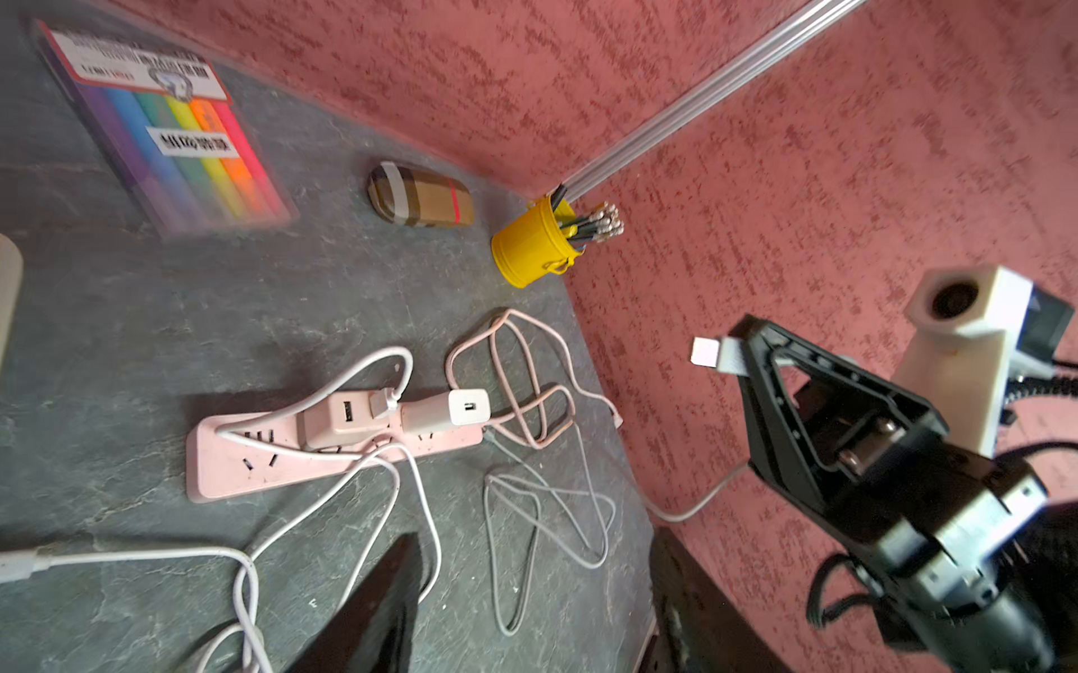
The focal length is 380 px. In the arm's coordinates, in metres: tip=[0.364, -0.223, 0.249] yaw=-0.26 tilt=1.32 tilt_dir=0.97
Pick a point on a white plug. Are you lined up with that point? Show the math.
White plug: at (455, 410)
Where the gripper would land, going straight down: (200, 611)
Gap right in the picture ≈ 0.086 m
Gap up in the picture ≈ 0.121 m
Picture right, in the arm's axes = (cos(yaw), sin(yaw)) = (cos(-0.26), sin(-0.26)) = (0.966, -0.257)
Picture up, in the arm's axes = (-sin(yaw), cos(yaw)) = (0.257, 0.966)
Move = gap right × picture right + gap up × picture up = 0.086 × (0.966, -0.257) + 0.121 × (0.257, 0.966) = (0.114, 0.095) m
Goal = tip + move = (0.364, -0.223) + (0.114, 0.095) = (0.478, -0.128) m
Distance to move = √(0.114² + 0.095²) = 0.148 m
Lined up (within 0.02 m)? 0.148 ≥ 0.02, so no
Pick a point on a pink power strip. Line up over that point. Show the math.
Pink power strip: at (230, 468)
Where the gripper would land, going straight down: (200, 611)
Gap right in the picture ≈ -0.023 m (measured parallel to the ground, though from here the point appears right of the landing spot)
Gap up in the picture ≈ 0.061 m
Picture right, in the arm's axes = (cos(yaw), sin(yaw)) = (cos(-0.26), sin(-0.26)) = (0.966, -0.257)
Picture up, in the arm's axes = (-sin(yaw), cos(yaw)) = (0.257, 0.966)
Move = gap right × picture right + gap up × picture up = -0.023 × (0.966, -0.257) + 0.061 × (0.257, 0.966) = (-0.007, 0.065) m
Goal = tip + move = (0.364, -0.223) + (-0.007, 0.065) = (0.357, -0.158) m
Distance to move = √((-0.007)² + 0.065²) = 0.065 m
Lined up to begin with (within 0.02 m)? 0.065 ≥ 0.02, so no
